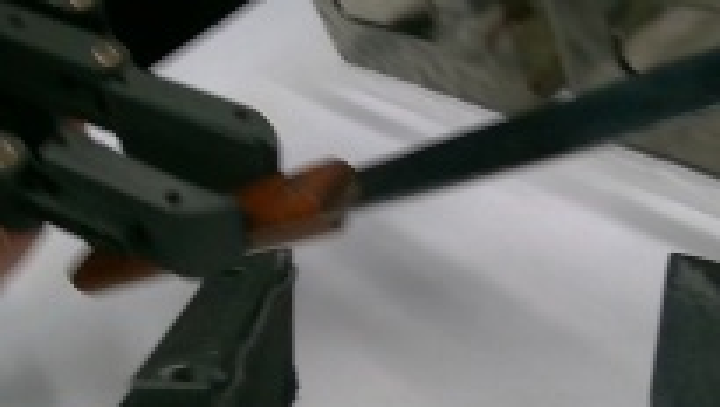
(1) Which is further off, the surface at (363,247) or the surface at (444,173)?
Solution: the surface at (363,247)
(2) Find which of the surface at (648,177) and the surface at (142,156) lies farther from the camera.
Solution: the surface at (648,177)
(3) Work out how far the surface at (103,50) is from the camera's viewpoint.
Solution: approx. 17.3 centimeters
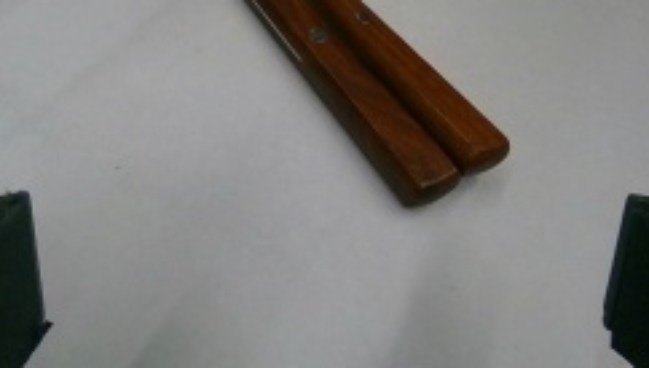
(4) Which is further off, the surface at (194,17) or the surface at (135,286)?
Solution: the surface at (194,17)
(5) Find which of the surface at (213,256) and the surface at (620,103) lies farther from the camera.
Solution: the surface at (620,103)
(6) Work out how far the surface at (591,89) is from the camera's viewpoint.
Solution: approx. 20.5 centimeters
